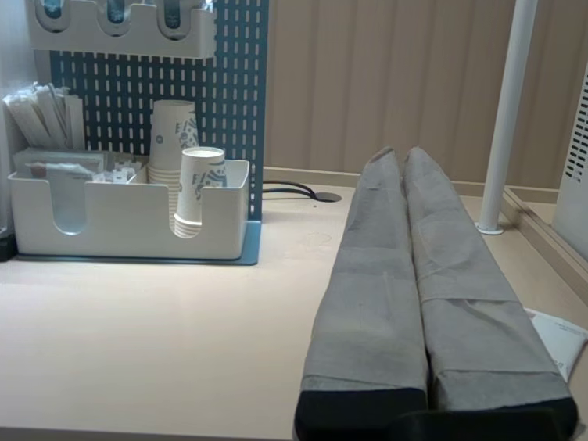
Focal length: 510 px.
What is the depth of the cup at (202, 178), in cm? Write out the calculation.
Physical span ≈ 9.8 cm
Edges: (198, 223), (206, 147)
Apparent span = √((206 - 198)² + (223 - 147)²) = 76 px
Depth = focal length · physical span / apparent span = 510 · 9.8 / 76 = 65.8 cm
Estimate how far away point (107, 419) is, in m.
0.401
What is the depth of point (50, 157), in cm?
62.2
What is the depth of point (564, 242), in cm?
78.3
